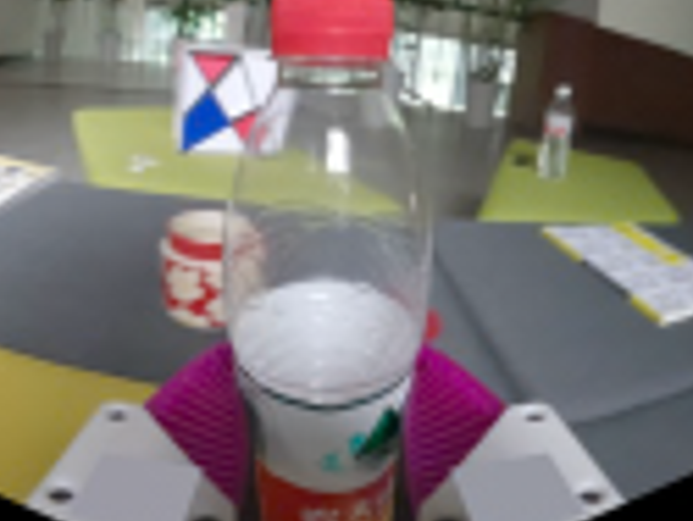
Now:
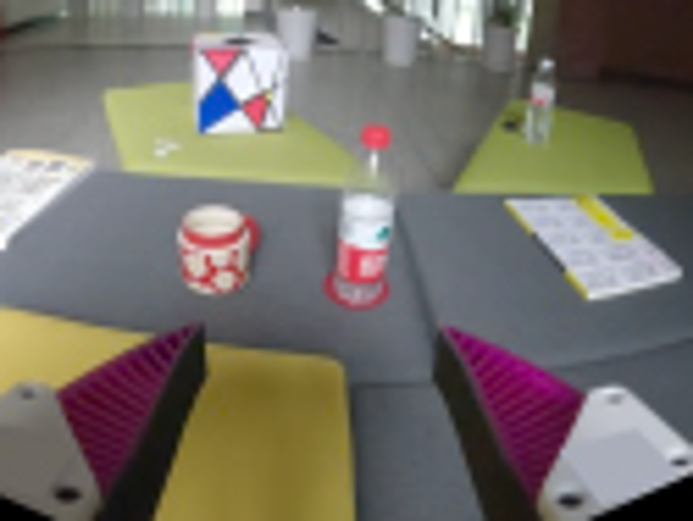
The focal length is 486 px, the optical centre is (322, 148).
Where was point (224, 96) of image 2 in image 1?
[213, 110]
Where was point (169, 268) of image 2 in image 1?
[140, 292]
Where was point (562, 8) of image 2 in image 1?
[545, 64]
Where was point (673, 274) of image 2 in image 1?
out of view
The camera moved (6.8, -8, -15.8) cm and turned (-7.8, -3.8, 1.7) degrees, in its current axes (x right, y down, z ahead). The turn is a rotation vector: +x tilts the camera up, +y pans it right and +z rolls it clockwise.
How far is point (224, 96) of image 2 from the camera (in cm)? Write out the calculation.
Same point in image 1: (213, 110)
Lens distortion: small
With the camera's turn undone = (213, 110) rotated by (7.8, 3.8, -1.7) degrees = (243, 46)
Parallax in y = 46 − 96 = -50 px
Pixels from centre = 46 − 148 = -102 px
Depth = (focal length × move down − pixels from centre × move ahead) ÷ parallax = (486 × (-8) − (-102) × (-15.8)) ÷ (-50) = (-3888 − 1611.6) ÷ (-50) = -5499.6 ÷ (-50) = 110.0 cm
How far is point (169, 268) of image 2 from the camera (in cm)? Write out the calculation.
Same point in image 1: (140, 292)
Lens distortion: too large to triangulate
Estimated depth ≈ 64.6 cm
